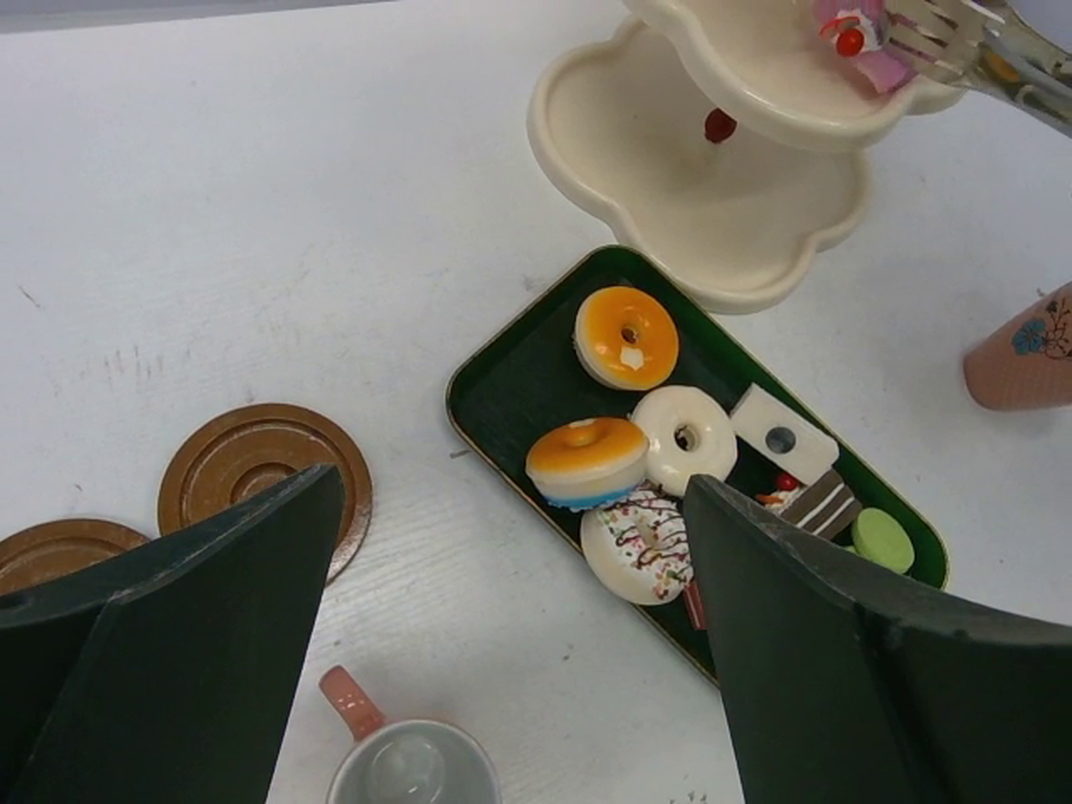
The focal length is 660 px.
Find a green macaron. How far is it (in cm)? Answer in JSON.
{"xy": [880, 540], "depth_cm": 42.1}
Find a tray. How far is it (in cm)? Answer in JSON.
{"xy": [523, 386], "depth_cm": 41.7}
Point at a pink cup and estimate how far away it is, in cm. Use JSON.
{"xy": [407, 761], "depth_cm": 28.7}
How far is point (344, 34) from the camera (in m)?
0.48
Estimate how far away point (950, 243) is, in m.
0.56
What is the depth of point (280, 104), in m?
0.44
